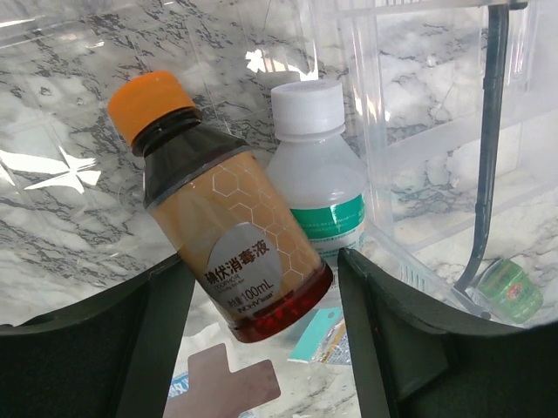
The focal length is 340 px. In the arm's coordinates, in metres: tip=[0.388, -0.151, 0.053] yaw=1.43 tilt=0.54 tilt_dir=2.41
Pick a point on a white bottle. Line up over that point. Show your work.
White bottle: at (316, 171)
Spot straight below the gripper: (265, 255)
Error right in the image ≈ 0.021 m
Error up in the image ≈ 0.036 m
Image right, in the arm's axes = (cos(yaw), sin(yaw)) = (cos(1.43), sin(1.43)) = (0.140, 0.990)
Image up, in the arm's axes = (-sin(yaw), cos(yaw)) = (-0.990, 0.140)
Move = error right * image right + error up * image up = 0.021 * (0.140, 0.990) + 0.036 * (-0.990, 0.140) = (-0.033, 0.026) m
Goal = tip + move = (0.388, -0.151) + (-0.033, 0.026) = (0.355, -0.125) m
Length of the move = sqrt((-0.033)^2 + 0.026^2) = 0.042 m
Already lined up (within 0.02 m)? 0.042 >= 0.02, so no
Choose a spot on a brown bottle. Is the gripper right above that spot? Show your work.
Brown bottle: at (210, 196)
Spot straight below the gripper: (265, 255)
Error right in the image ≈ -0.024 m
Error up in the image ≈ 0.038 m
Image right, in the arm's axes = (cos(yaw), sin(yaw)) = (cos(1.43), sin(1.43)) = (0.140, 0.990)
Image up, in the arm's axes = (-sin(yaw), cos(yaw)) = (-0.990, 0.140)
Move = error right * image right + error up * image up = -0.024 * (0.140, 0.990) + 0.038 * (-0.990, 0.140) = (-0.041, -0.018) m
Goal = tip + move = (0.388, -0.151) + (-0.041, -0.018) = (0.347, -0.169) m
Length of the move = sqrt((-0.041)^2 + (-0.018)^2) = 0.045 m
Lined up (within 0.02 m)? 0.045 >= 0.02, so no
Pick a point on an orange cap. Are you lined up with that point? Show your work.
Orange cap: at (155, 93)
Spot straight below the gripper: (265, 255)
Error right in the image ≈ -0.036 m
Error up in the image ≈ 0.068 m
Image right, in the arm's axes = (cos(yaw), sin(yaw)) = (cos(1.43), sin(1.43)) = (0.140, 0.990)
Image up, in the arm's axes = (-sin(yaw), cos(yaw)) = (-0.990, 0.140)
Move = error right * image right + error up * image up = -0.036 * (0.140, 0.990) + 0.068 * (-0.990, 0.140) = (-0.072, -0.026) m
Goal = tip + move = (0.388, -0.151) + (-0.072, -0.026) = (0.316, -0.177) m
Length of the move = sqrt((-0.072)^2 + (-0.026)^2) = 0.077 m
Lined up (within 0.02 m)? 0.077 >= 0.02, so no
